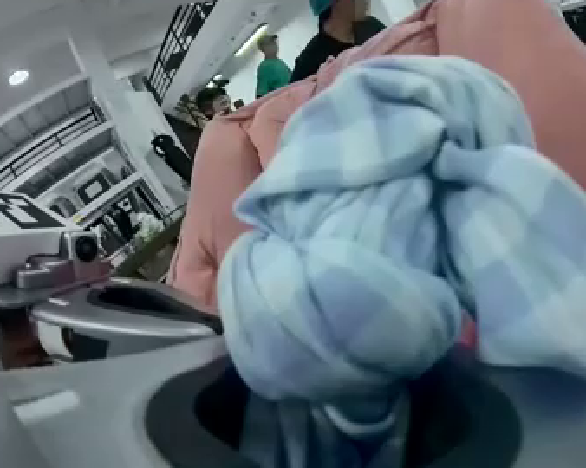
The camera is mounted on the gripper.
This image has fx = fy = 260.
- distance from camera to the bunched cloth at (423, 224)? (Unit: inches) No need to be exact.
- That's 3 inches.
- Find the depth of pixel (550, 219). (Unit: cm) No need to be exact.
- 5 centimeters, roughly.
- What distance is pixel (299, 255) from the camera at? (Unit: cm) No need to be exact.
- 8 centimeters, roughly.
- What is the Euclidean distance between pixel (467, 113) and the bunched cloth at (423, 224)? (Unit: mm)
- They're about 42 millimeters apart.
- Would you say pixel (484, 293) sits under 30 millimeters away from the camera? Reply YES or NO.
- NO.
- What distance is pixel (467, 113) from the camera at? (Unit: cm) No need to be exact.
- Roughly 7 centimeters from the viewpoint.
